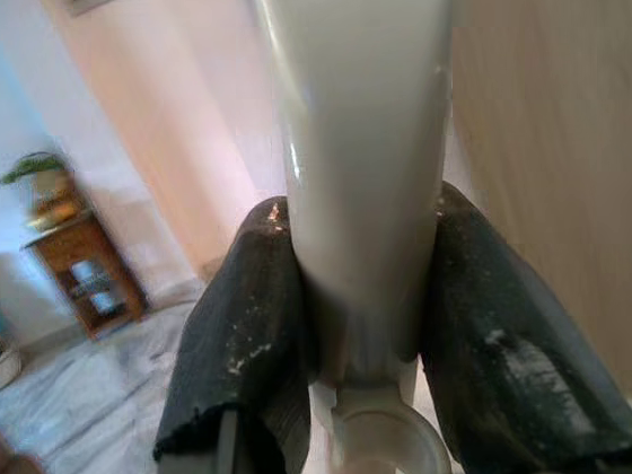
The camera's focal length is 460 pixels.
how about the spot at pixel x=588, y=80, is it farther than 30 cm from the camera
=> Yes.
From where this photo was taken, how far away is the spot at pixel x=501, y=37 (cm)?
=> 78.6 cm.
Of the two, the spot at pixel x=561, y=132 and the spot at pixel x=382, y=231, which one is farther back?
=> The spot at pixel x=561, y=132.
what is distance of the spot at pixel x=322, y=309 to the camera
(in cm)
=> 6.9 cm.
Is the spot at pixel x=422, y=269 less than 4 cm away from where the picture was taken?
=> No.
